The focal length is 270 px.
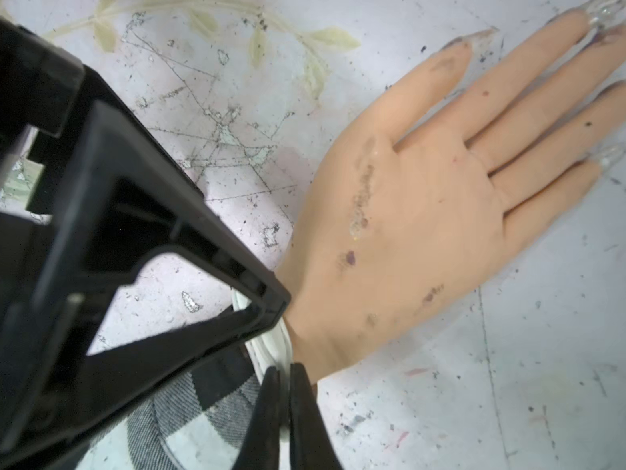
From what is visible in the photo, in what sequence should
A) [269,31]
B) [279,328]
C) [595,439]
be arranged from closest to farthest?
[279,328] < [595,439] < [269,31]

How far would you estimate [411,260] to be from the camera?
0.379 ft

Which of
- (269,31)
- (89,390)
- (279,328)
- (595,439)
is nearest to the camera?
(89,390)

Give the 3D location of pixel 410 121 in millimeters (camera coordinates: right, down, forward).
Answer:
(40, -45, 119)

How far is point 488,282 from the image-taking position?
0.143m

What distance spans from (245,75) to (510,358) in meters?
0.199

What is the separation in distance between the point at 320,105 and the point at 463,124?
0.074 m

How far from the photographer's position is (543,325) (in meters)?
0.140

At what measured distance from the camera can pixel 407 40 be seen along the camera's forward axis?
0.500 feet

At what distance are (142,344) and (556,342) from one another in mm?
172

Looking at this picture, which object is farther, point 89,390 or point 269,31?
point 269,31

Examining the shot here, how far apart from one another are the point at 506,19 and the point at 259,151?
0.468 ft

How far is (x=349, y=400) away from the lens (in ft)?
0.478

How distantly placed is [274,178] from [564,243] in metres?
0.144

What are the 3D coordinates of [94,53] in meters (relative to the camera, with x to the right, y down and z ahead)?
(-0.159, -0.123, 0.174)

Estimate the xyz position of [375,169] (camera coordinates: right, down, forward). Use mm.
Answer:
(24, -25, 112)

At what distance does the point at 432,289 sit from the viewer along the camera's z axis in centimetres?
11.7

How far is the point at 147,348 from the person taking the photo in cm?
6.5

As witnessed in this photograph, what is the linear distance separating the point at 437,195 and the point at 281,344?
0.083 metres

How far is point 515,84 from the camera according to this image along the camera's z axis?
12.3 centimetres

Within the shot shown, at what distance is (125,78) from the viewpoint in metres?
0.170

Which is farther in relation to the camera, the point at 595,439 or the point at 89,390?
the point at 595,439

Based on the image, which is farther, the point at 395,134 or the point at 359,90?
the point at 359,90
